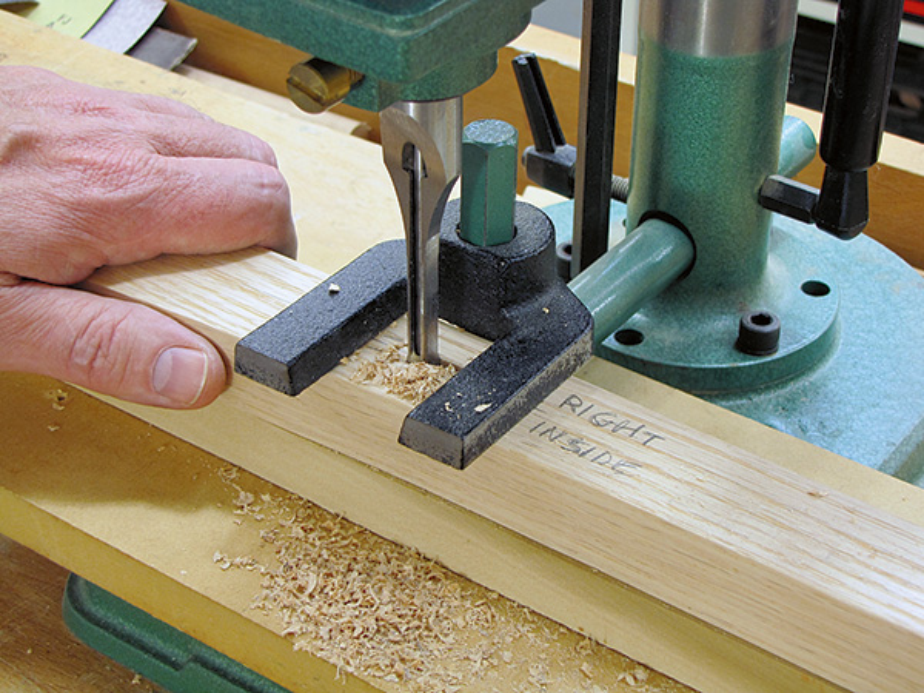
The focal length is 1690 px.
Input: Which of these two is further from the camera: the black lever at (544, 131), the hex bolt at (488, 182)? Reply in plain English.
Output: The black lever.
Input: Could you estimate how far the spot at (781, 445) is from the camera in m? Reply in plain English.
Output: Around 0.530 meters.
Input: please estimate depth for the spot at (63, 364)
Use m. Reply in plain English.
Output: It's about 0.531 meters away.
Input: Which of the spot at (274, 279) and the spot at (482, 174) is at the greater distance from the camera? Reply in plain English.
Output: The spot at (274, 279) is further away.
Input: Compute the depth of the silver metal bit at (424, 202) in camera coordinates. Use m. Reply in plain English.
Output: About 0.464 meters from the camera.
